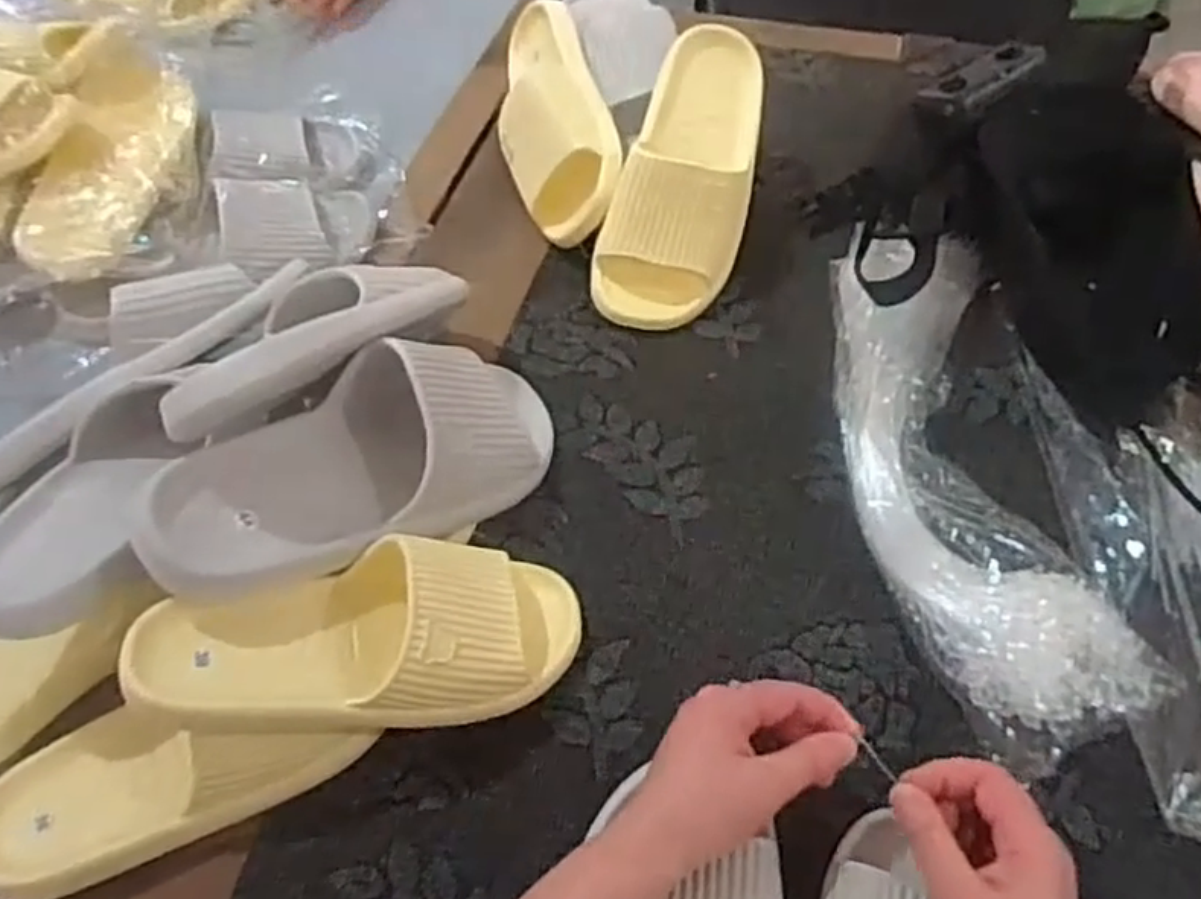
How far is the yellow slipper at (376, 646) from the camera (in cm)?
56.0
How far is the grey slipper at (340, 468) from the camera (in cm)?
60.9
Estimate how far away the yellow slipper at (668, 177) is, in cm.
77.5
